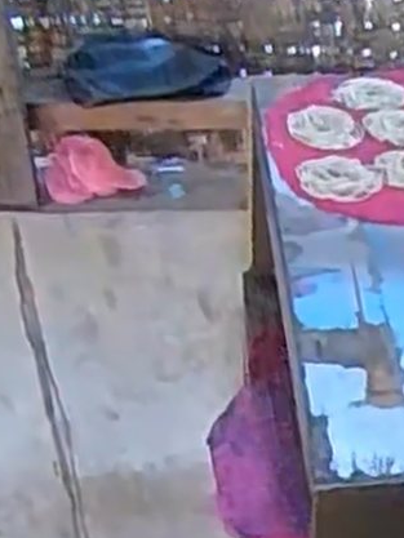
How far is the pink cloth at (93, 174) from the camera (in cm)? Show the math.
Opposite edges: (41, 173), (143, 173)
Real size ≈ 13.1 cm
Size in the image = 143 − 41 = 102 px
Focal length ≈ 1010 px
Distance from the camera = focal length × real size / size in the image = 1010 × 13.1 / 102 = 129.7 cm
